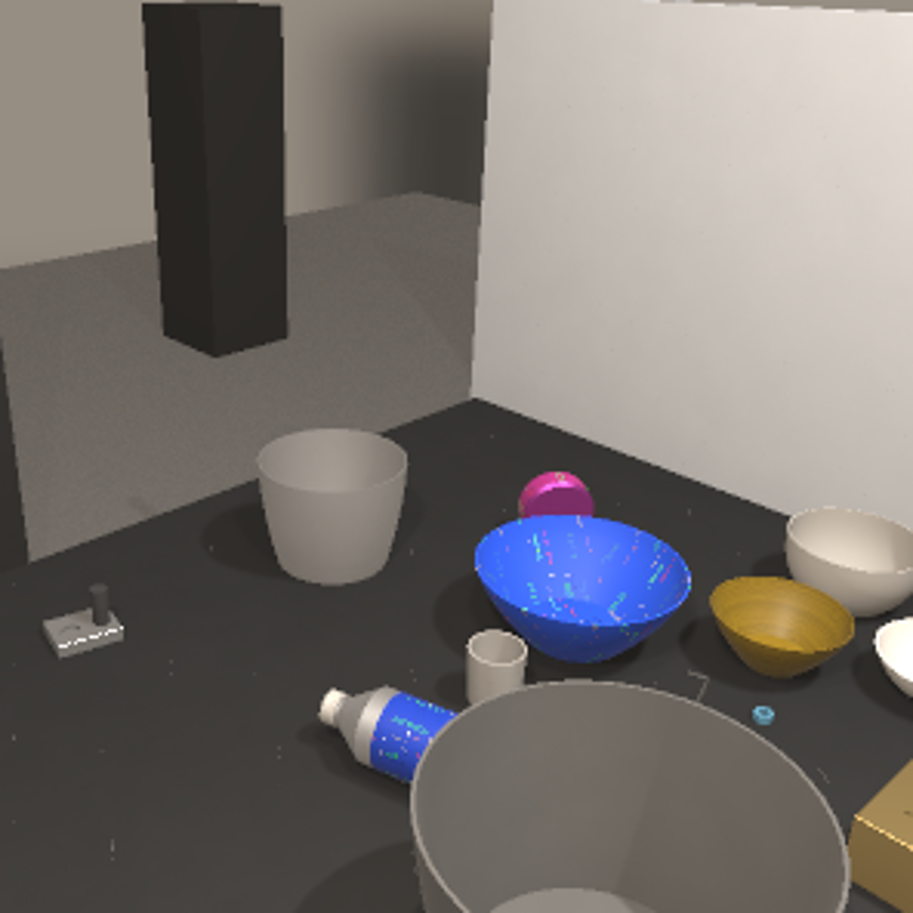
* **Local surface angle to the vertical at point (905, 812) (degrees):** 90
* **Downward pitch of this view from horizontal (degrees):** 25
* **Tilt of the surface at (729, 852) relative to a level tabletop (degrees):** 79
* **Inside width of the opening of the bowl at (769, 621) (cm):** 13
